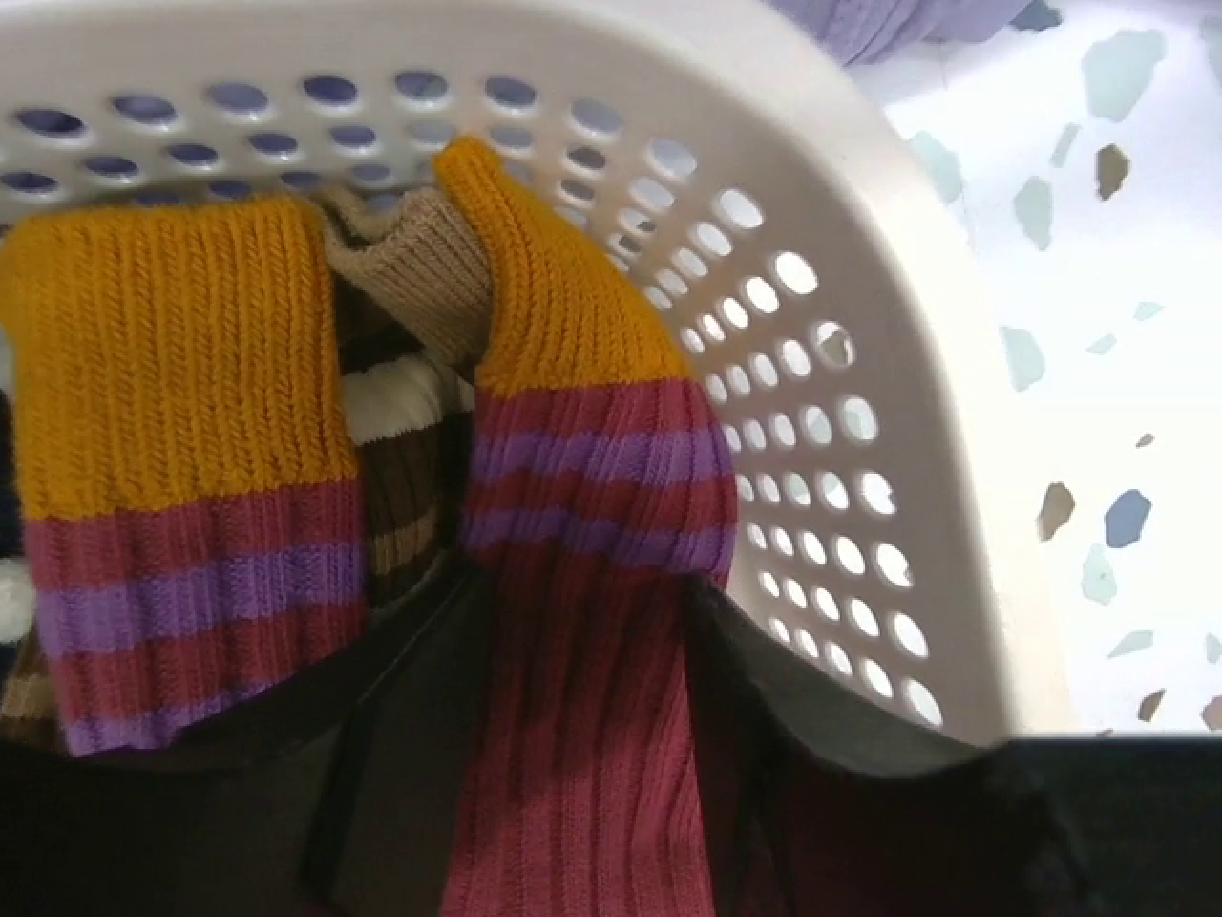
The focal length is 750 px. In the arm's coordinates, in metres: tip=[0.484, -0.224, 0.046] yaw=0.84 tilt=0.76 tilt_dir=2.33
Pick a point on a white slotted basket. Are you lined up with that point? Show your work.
White slotted basket: at (684, 128)
Spot straight below the gripper: (582, 587)
Gap right in the image ≈ 0.012 m
Gap up in the image ≈ 0.072 m
Image right, in the arm's axes = (cos(yaw), sin(yaw)) = (cos(0.84), sin(0.84)) = (0.667, 0.745)
Image up, in the arm's axes = (-sin(yaw), cos(yaw)) = (-0.745, 0.667)
Move = gap right × image right + gap up × image up = 0.012 × (0.667, 0.745) + 0.072 × (-0.745, 0.667) = (-0.046, 0.057) m
New position = tip + move = (0.484, -0.224) + (-0.046, 0.057) = (0.438, -0.167) m
Distance to move = √((-0.046)² + 0.057²) = 0.073 m
Lined up (within 0.02 m)? 0.073 ≥ 0.02, so no
